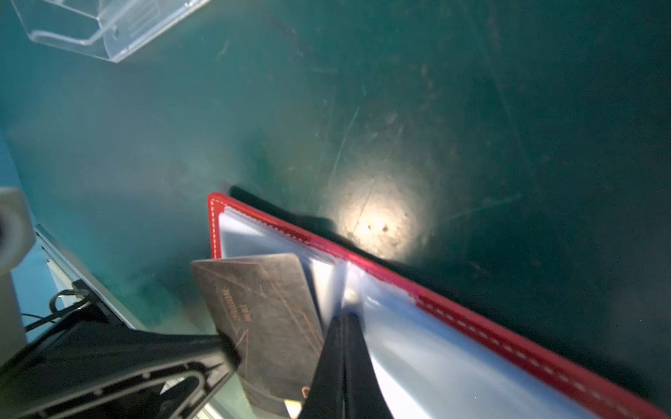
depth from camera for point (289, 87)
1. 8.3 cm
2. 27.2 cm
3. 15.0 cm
1
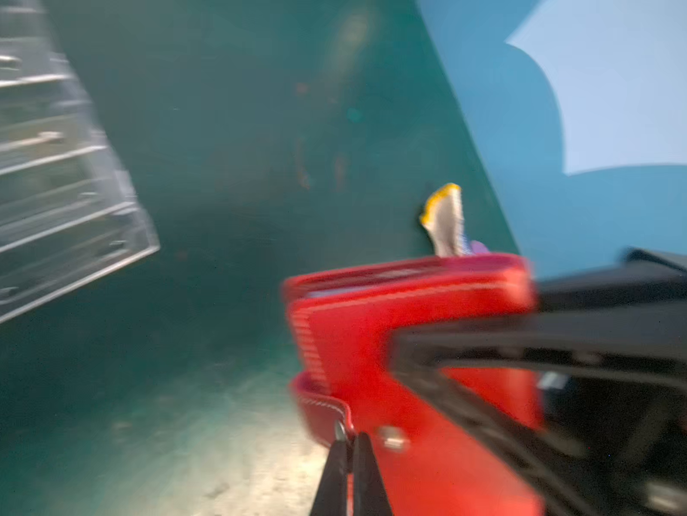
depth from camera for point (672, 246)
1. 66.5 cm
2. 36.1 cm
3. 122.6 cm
2
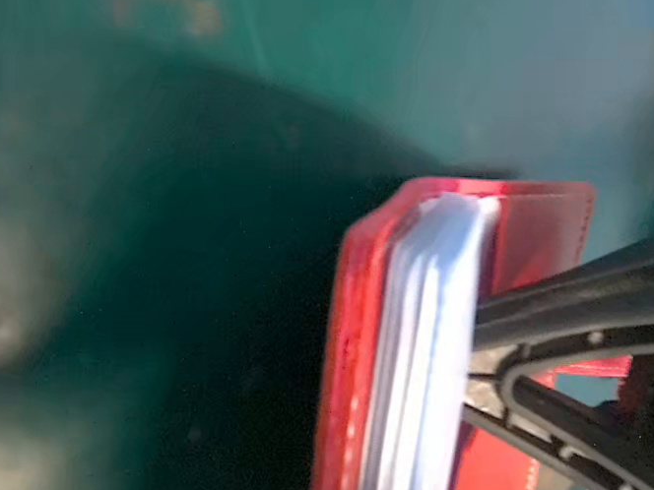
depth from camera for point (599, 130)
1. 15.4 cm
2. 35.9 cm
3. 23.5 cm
3
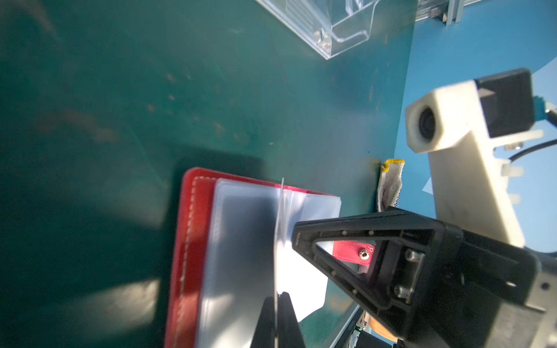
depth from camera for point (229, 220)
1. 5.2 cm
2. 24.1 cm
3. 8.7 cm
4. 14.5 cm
3
